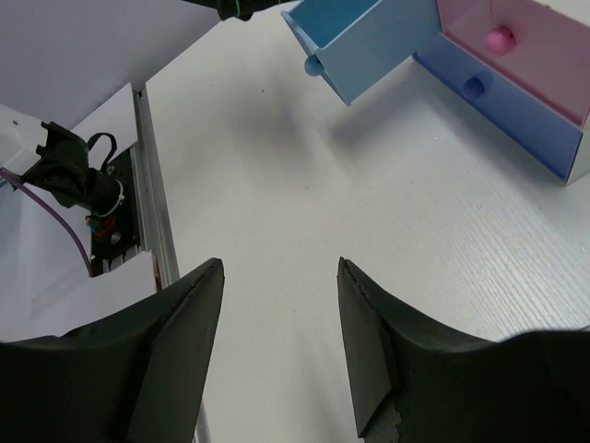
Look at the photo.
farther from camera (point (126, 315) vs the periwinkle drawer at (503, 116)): The periwinkle drawer at (503, 116).
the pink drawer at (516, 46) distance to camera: 245mm.
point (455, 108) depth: 380mm.
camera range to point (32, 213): 732mm.
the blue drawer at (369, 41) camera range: 297mm.
